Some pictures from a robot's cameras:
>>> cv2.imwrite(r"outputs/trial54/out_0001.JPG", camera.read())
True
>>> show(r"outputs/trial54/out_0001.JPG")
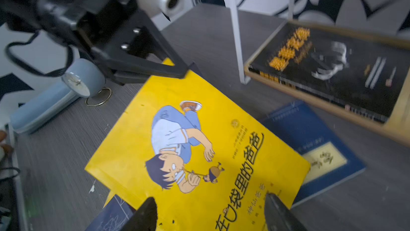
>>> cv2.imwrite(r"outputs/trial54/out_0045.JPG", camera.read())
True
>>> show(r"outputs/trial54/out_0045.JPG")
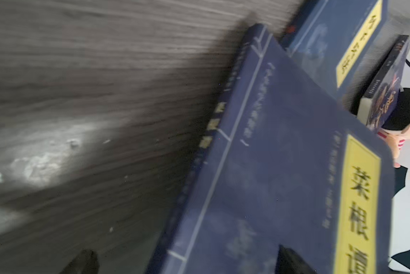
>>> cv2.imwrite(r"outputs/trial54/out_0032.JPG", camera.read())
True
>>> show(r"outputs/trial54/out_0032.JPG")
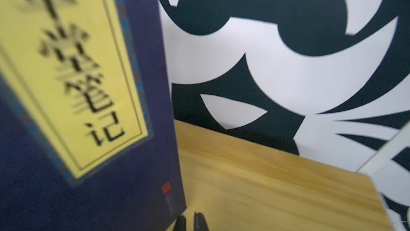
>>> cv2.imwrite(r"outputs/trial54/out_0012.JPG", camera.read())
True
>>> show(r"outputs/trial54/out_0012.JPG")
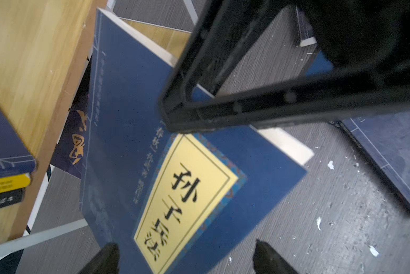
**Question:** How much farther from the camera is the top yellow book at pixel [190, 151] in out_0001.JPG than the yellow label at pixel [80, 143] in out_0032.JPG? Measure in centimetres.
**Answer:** 10.6

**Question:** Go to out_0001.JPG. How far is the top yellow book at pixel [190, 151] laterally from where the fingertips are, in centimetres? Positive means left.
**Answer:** 2.5

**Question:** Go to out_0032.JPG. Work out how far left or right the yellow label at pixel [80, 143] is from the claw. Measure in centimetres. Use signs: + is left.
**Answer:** 4.2

